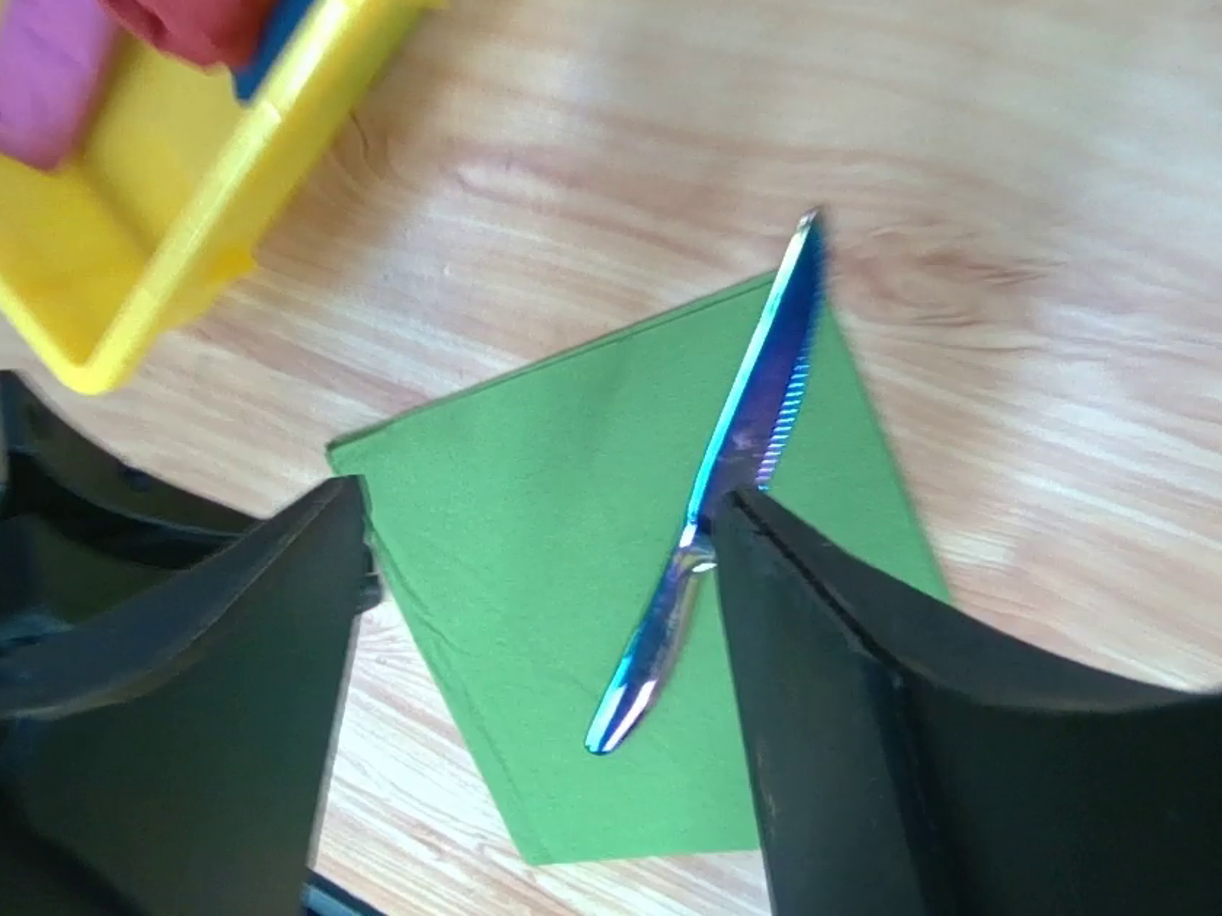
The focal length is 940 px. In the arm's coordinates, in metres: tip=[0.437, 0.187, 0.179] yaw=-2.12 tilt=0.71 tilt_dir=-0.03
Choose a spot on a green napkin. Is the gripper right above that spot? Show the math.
Green napkin: pixel (529, 476)
Where the gripper would land: (745, 311)
Gap right in the picture ≈ -0.076 m
Gap up in the picture ≈ -0.068 m
Picture right, in the arm's axes = (cos(yaw), sin(yaw)) = (cos(-2.12), sin(-2.12)) = (-0.522, -0.853)
Picture up, in the arm's axes = (-sin(yaw), cos(yaw)) = (0.853, -0.522)
Move = gap right * picture right + gap up * picture up = -0.076 * (-0.522, -0.853) + (-0.068) * (0.853, -0.522) = (-0.018, 0.100) m
Goal = tip + move = (0.437, 0.187) + (-0.018, 0.100) = (0.419, 0.287) m
Length of the move = sqrt((-0.018)^2 + 0.100^2) = 0.102 m
Lined up (within 0.02 m)? 0.102 >= 0.02, so no
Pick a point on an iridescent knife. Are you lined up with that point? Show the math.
Iridescent knife: pixel (768, 382)
Where the gripper would land: (745, 311)
Gap right in the picture ≈ 0.008 m
Gap up in the picture ≈ -0.022 m
Picture right, in the arm's axes = (cos(yaw), sin(yaw)) = (cos(-2.12), sin(-2.12)) = (-0.522, -0.853)
Picture up, in the arm's axes = (-sin(yaw), cos(yaw)) = (0.853, -0.522)
Move = gap right * picture right + gap up * picture up = 0.008 * (-0.522, -0.853) + (-0.022) * (0.853, -0.522) = (-0.023, 0.005) m
Goal = tip + move = (0.437, 0.187) + (-0.023, 0.005) = (0.414, 0.192) m
Length of the move = sqrt((-0.023)^2 + 0.005^2) = 0.024 m
Lined up (within 0.02 m)? 0.024 >= 0.02, so no
